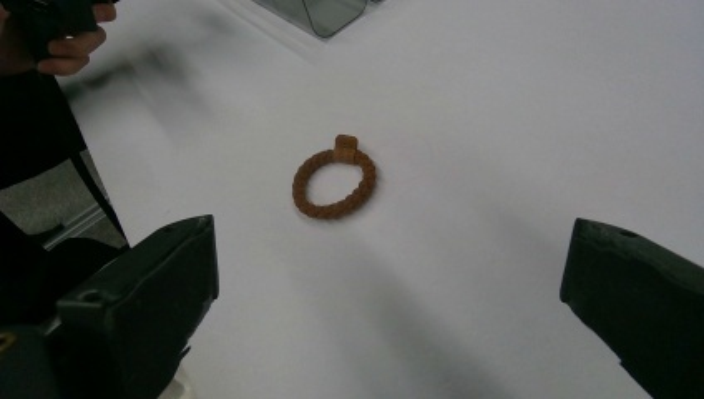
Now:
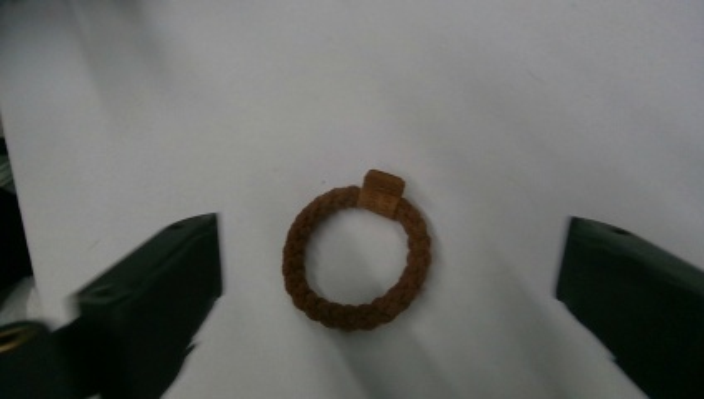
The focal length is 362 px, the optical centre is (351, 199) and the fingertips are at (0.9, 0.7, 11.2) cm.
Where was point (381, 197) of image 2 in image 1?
[345, 150]
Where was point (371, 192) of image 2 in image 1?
[339, 148]
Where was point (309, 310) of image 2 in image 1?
[308, 209]
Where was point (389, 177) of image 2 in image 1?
[348, 137]
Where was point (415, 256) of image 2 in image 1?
[367, 179]
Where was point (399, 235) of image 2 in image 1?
[358, 172]
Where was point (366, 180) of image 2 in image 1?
[336, 142]
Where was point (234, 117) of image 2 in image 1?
[255, 129]
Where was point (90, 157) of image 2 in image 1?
[159, 166]
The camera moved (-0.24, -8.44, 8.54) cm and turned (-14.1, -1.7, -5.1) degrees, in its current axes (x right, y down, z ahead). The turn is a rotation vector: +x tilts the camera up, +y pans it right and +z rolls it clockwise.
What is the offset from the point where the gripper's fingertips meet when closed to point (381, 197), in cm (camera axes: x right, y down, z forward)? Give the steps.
Same point in image 1: (345, 150)
Lens distortion: small
Corrected for the turn = (345, 150) rotated by (14.1, 1.7, 5.1) degrees = (365, 54)
Parallax in y = 54 - 197 = -143 px
Pixels from centre = 54 - 199 = -145 px
Depth = (focal length × move down - pixels from centre × move ahead) / parallax = (362 × (-8.44) - (-145) × 8.54) / (-143) = (-3055.28 - (-1238.3)) / (-143) = -1816.98 / (-143) = 12.7 cm
Right of the camera = (x - centre x) × depth / focal length = (381 - 351) × 12.7 / 362 = 1.1 cm
Down from the camera = (y - centre y) × depth / focal length = (197 - 199) × 12.7 / 362 = -0.1 cm
Offset = (right, down, depth) - fingertips = (1.1, -0.1, 12.7) - (0.9, 0.7, 11.2) = (0.2, -0.8, 1.5) cm
Would the fingertips close on that exact spot? no
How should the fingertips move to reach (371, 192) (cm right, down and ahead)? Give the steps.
Same point in image 1: (339, 148)
Lens distortion: small
Corrected for the turn = (339, 148) rotated by (14.1, 1.7, 5.1) degrees = (358, 52)
Parallax in y = 52 - 192 = -140 px
Pixels from centre = 52 - 199 = -147 px
Depth = (focal length × move down - pixels from centre × move ahead) / parallax = (362 × (-8.44) - (-147) × 8.54) / (-140) = (-3055.28 - (-1255.38)) / (-140) = -1799.9 / (-140) = 12.9 cm
Right of the camera = (x - centre x) × depth / focal length = (371 - 351) × 12.9 / 362 = 0.7 cm
Down from the camera = (y - centre y) × depth / focal length = (192 - 199) × 12.9 / 362 = -0.2 cm
Offset = (right, down, depth) - fingertips = (0.7, -0.2, 12.9) - (0.9, 0.7, 11.2) = (-0.2, -0.9, 1.7) cm
Would the fingertips close on that exact spot? no
